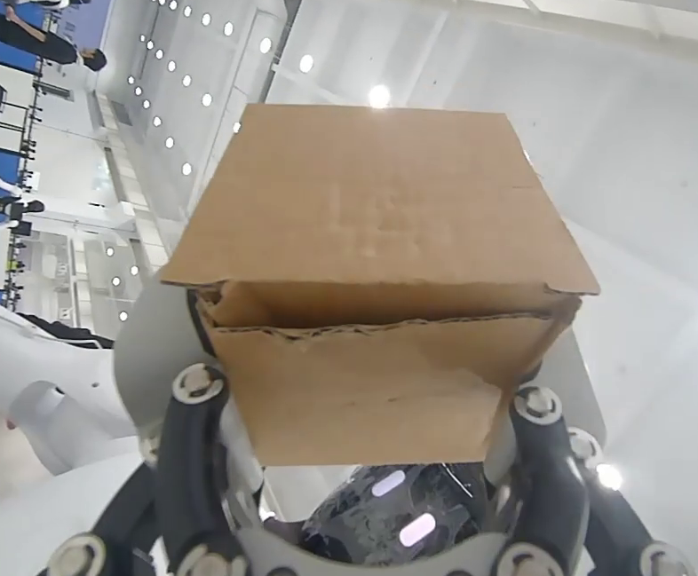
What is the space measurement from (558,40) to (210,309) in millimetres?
8332

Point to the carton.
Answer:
(376, 220)

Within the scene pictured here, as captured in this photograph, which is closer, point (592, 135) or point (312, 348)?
point (312, 348)

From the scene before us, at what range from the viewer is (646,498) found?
6.143 metres

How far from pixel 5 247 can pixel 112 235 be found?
11.603ft

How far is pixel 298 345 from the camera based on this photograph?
0.292ft

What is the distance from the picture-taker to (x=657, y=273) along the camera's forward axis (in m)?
5.939

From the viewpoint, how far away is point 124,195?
10878 millimetres

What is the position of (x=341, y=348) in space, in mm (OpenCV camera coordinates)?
(-2, 13, 90)

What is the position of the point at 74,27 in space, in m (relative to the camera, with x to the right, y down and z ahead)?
(-6.043, -5.726, 9.228)

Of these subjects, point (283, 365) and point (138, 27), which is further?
point (138, 27)

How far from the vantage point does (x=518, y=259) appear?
0.089 metres

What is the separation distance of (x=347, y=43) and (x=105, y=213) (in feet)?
23.857

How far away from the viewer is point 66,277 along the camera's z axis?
9.773 m

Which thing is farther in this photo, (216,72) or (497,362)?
(216,72)

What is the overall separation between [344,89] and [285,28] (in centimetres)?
273.4

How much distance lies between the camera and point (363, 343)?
89 millimetres

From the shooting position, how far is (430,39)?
8358mm
